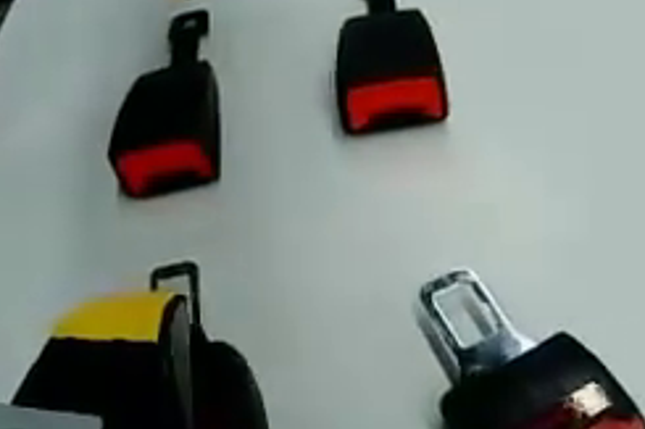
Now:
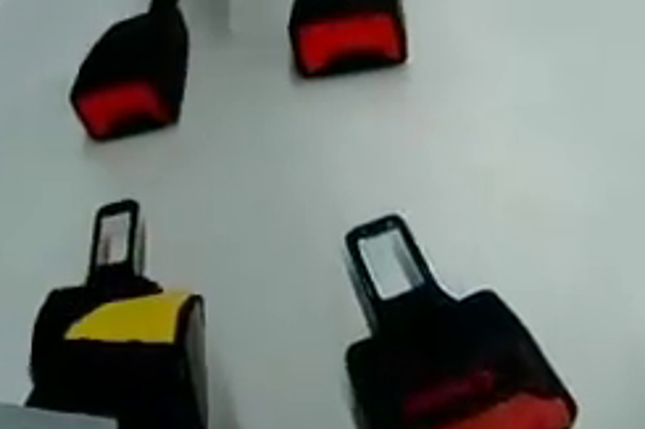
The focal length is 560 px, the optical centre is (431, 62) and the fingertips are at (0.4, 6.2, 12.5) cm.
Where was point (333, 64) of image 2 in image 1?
[376, 122]
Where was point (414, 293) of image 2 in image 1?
[491, 341]
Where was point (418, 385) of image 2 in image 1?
[510, 422]
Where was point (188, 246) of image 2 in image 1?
[246, 302]
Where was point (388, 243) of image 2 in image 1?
[460, 296]
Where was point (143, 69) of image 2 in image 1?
[183, 126]
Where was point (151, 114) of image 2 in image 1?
[196, 172]
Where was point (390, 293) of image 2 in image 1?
[469, 342]
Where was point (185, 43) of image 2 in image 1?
[216, 96]
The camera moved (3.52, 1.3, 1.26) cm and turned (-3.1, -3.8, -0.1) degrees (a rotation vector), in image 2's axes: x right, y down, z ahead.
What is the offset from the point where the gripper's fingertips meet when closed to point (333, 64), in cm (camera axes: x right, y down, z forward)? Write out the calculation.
Match in image 1: (376, 122)
Lens distortion: small
Corrected for the turn = (376, 122) rotated by (3.1, 3.8, 0.1) degrees = (413, 91)
Shift in x = 413 - 333 = 80 px
Pixels from centre = 413 - 431 = -18 px
Depth = (focal length * move right - pixels from centre * move ahead) / shift = (560 * 3.52 - (-18) * 1.26) / 80 = (1971.2 - (-22.68)) / 80 = 1993.88 / 80 = 24.9 cm
Right of the camera = (x - centre x) * depth / focal length = (333 - 431) * 24.9 / 560 = -4.4 cm
Down from the camera = (y - centre y) * depth / focal length = (64 - 62) * 24.9 / 560 = 0.1 cm
Offset = (right, down, depth) - fingertips = (-4.4, 0.1, 24.9) - (0.4, 6.2, 12.5) = (-4.8, -6.1, 12.4) cm
Is that point where the fingertips would close? no
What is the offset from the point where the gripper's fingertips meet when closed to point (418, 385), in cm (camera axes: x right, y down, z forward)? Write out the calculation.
Match in image 1: (510, 422)
Lens distortion: too large to triangulate
Depth ~ 11.9 cm
Right of the camera ~ -0.3 cm
Down from the camera ~ 7.8 cm
Offset = (right, down, depth) - fingertips = (-0.3, 7.8, 11.9) - (0.4, 6.2, 12.5) = (-0.7, 1.6, -0.6) cm
Is that point where the fingertips would close? maybe
